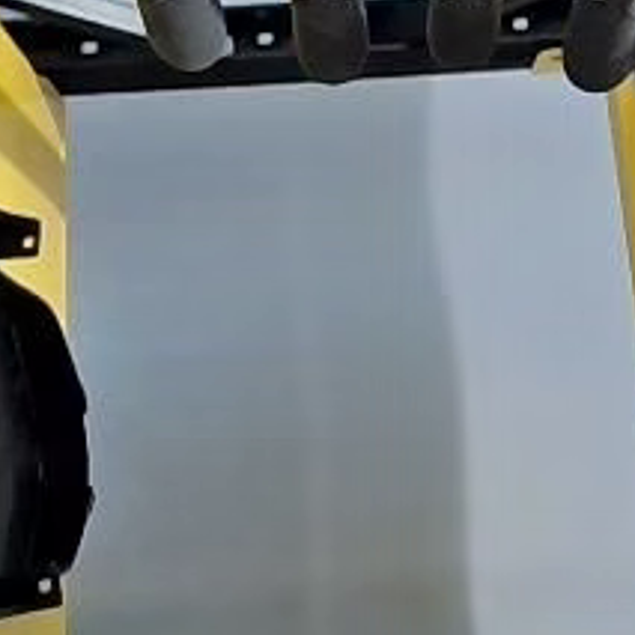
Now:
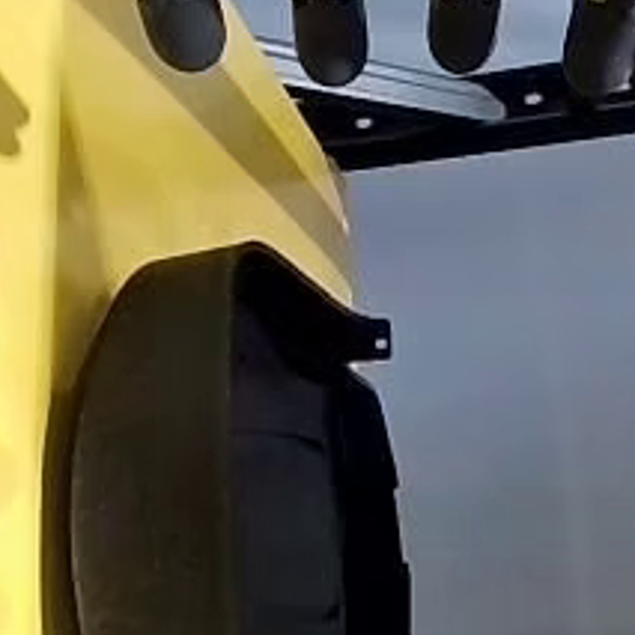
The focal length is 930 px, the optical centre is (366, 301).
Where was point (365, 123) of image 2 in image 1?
[90, 48]
